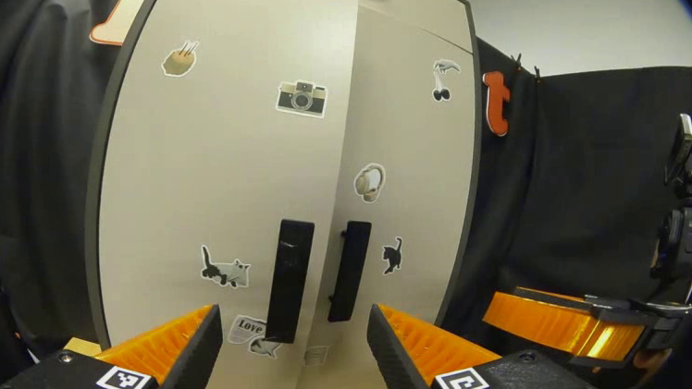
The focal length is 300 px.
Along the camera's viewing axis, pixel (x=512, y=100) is 98.2 centimetres out.
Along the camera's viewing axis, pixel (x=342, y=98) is 25.2 centimetres out.
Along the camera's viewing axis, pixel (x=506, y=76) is 92.9 centimetres out.
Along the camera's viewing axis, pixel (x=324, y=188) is 25.4 centimetres out.
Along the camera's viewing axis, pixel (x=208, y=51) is 21.8 centimetres out.
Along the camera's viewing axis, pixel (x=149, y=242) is 21.4 centimetres out.
